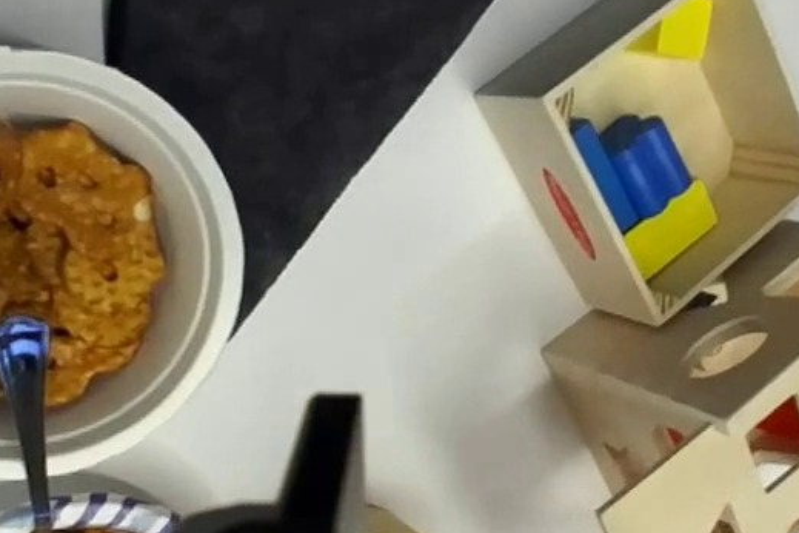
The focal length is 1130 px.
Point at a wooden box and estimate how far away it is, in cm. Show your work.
Position in the image: (719, 96)
Endpoints: (594, 7), (737, 258)
Size in the image = √((737 - 594)² + (258 - 7)²) = 289 px
True size ≈ 14.4 cm
Depth = focal length × true size / size in the image = 1130 × 14.4 / 289 = 56.3 cm
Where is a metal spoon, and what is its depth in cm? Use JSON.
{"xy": [20, 335], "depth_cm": 37.8}
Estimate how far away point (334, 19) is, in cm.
49.3
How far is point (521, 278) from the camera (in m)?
0.577
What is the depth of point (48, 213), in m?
0.419
